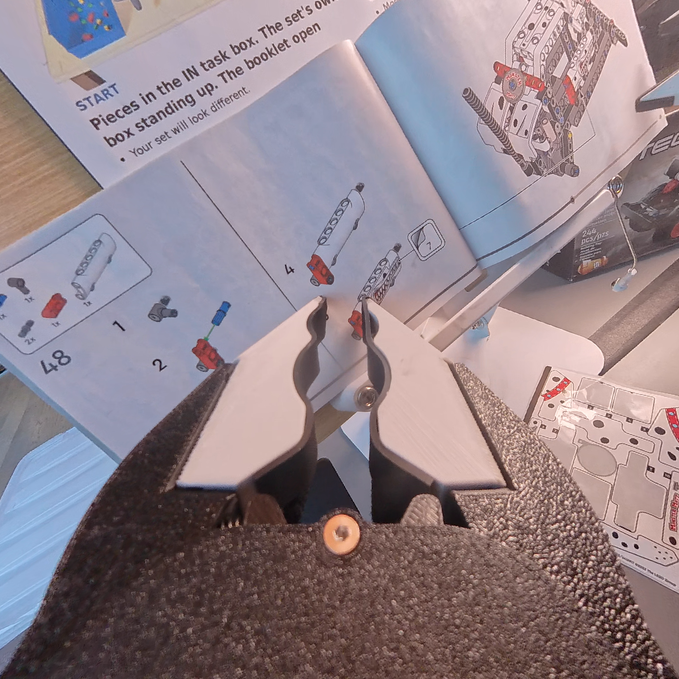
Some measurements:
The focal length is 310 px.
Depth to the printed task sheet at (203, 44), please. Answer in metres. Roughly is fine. 0.13 m.
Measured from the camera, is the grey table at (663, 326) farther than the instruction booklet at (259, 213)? Yes.
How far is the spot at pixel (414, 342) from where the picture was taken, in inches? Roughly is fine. 4 in.
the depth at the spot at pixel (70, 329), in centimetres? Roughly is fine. 12 cm.
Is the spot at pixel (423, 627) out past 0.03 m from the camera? Yes.
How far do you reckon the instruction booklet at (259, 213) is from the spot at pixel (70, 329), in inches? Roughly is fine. 3 in.
